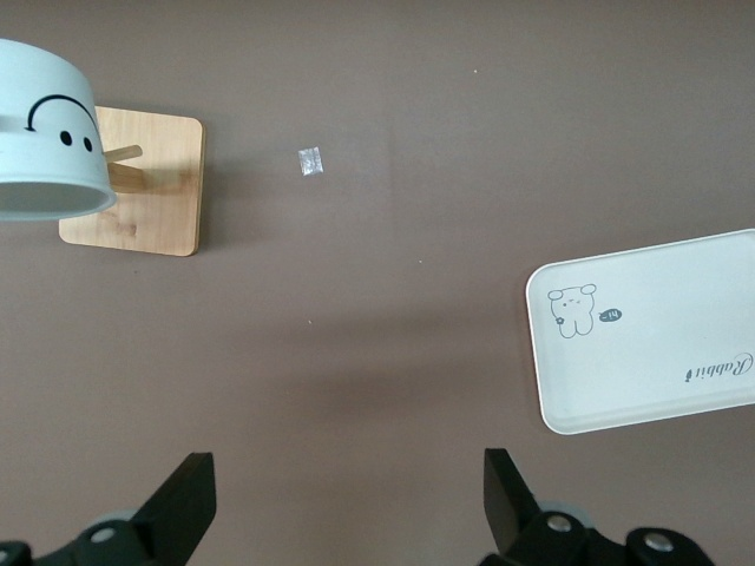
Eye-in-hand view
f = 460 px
is the cup more right than the gripper fingers
Reply YES or NO. -> NO
How much should the hand move up or down, in its own frame, to line up with the cup (centimetres)? Digits only. Positive means down. -> -14.5
Robot self-check: advance 21 cm in gripper direction; still short of the cup? Reply YES or NO. -> NO
